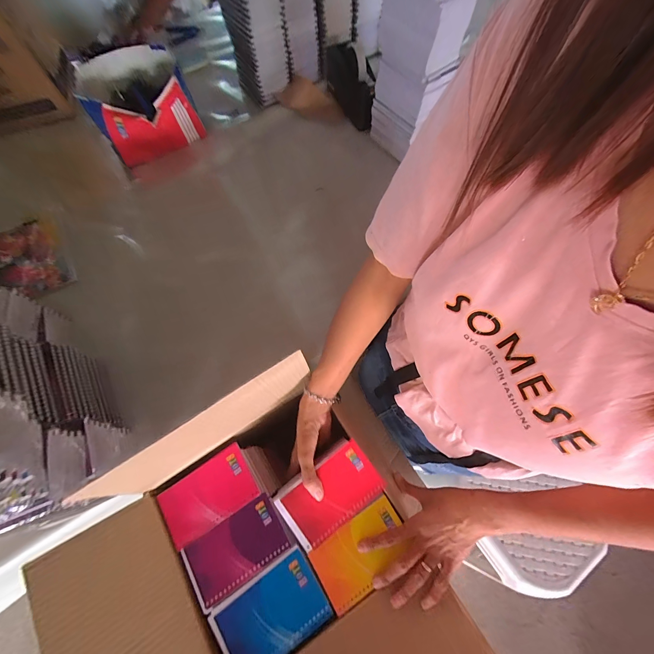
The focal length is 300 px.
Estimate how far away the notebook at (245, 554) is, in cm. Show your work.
Edges: (192, 585), (284, 522)
Actual span ≈ 15.7 cm
Span in the image = √((284 - 192)² + (585 - 522)²) = 112 px
Distance from the camera = focal length · actual span / span in the image = 300 · 15.7 / 112 = 42.1 cm
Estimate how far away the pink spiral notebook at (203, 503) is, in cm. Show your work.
Edges: (166, 524), (249, 466)
Actual span ≈ 15.2 cm
Span in the image = √((249 - 166)² + (524 - 466)²) = 101 px
Distance from the camera = focal length · actual span / span in the image = 300 · 15.2 / 101 = 45.1 cm
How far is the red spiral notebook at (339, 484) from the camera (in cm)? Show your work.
Edges: (287, 525), (369, 459)
Actual span ≈ 14.9 cm
Span in the image = √((369 - 287)² + (525 - 459)²) = 105 px
Distance from the camera = focal length · actual span / span in the image = 300 · 14.9 / 105 = 42.6 cm
